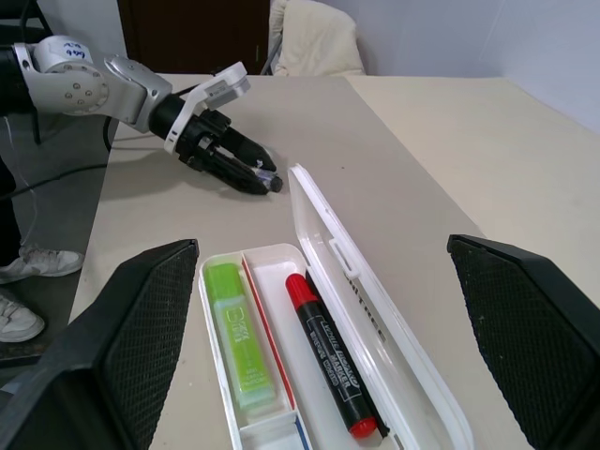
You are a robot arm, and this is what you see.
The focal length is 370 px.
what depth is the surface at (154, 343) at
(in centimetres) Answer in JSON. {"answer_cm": 7.1}
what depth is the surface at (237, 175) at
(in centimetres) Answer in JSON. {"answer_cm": 38.8}
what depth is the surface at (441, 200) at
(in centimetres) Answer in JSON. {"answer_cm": 43.6}
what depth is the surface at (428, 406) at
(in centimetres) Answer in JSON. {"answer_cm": 15.3}
